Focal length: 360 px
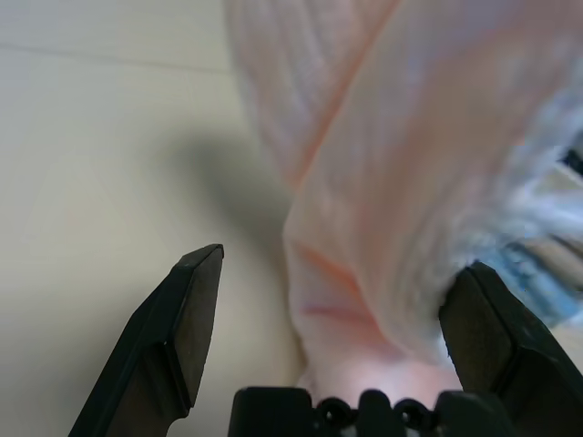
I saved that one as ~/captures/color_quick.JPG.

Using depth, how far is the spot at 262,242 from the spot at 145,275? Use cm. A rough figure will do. 8cm
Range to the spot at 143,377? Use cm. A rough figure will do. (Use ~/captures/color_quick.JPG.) 7cm
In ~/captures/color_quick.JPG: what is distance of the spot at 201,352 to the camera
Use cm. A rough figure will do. 10cm
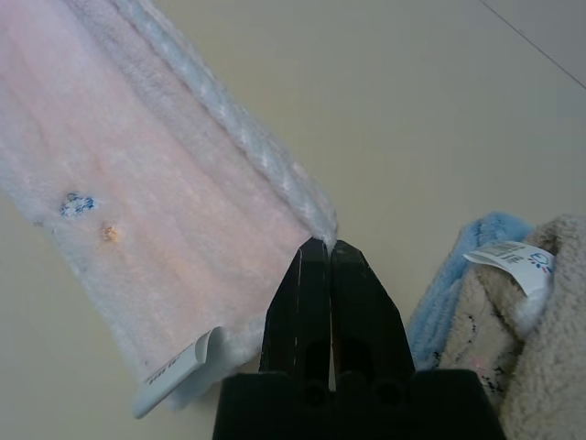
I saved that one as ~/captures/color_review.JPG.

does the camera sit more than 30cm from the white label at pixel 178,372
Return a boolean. false
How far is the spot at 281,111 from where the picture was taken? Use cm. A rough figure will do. 21cm
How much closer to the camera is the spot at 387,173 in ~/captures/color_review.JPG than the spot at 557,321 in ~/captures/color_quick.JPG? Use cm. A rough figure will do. 10cm
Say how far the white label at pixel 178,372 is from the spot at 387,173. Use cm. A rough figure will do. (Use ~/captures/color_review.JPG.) 16cm
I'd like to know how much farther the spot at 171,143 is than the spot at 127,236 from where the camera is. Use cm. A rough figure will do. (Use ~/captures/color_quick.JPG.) 7cm
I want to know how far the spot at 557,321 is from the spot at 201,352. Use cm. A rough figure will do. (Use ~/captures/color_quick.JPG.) 34cm
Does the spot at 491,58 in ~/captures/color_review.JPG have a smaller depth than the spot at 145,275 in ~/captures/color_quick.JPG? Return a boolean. false
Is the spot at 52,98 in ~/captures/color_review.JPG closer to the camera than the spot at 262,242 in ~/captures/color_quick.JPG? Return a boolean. true
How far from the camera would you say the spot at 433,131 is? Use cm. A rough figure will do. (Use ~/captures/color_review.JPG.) 24cm
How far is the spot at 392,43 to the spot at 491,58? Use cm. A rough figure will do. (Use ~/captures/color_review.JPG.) 9cm
